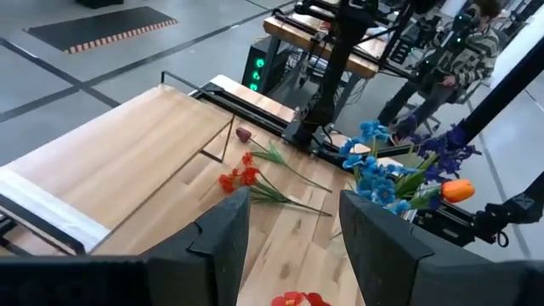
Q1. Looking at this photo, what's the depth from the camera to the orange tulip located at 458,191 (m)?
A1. I'd estimate 0.428 m.

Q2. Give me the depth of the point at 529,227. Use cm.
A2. About 243.5 cm.

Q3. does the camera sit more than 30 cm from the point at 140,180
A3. yes

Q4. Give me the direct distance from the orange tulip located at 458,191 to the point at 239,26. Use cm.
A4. Somewhere around 389.8 cm.

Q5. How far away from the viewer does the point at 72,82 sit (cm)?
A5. 207.4 cm or so.

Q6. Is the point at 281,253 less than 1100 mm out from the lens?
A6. yes

